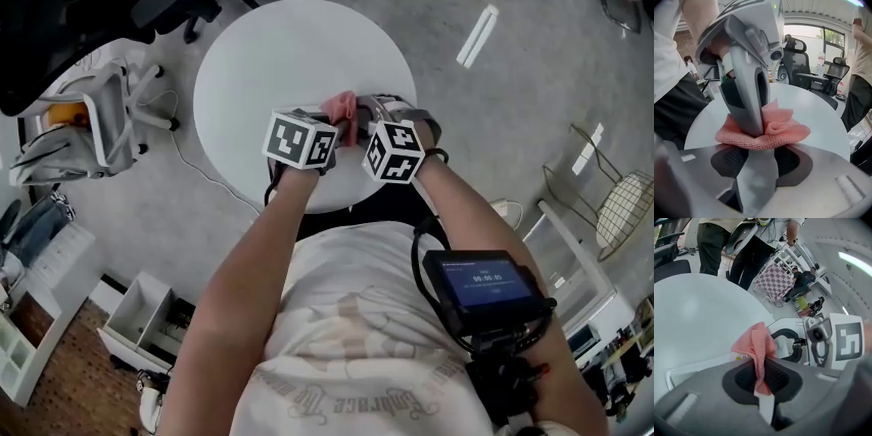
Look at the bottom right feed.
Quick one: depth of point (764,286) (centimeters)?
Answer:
Looks like 129.2 cm.
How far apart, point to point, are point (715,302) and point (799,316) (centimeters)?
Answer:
roughly 323.3 cm
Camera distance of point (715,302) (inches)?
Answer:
Roughly 5.0 in.
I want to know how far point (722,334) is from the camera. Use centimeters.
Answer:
It's about 11.7 cm away.
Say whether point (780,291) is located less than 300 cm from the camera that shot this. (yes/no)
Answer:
yes
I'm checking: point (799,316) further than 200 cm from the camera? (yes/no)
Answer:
yes
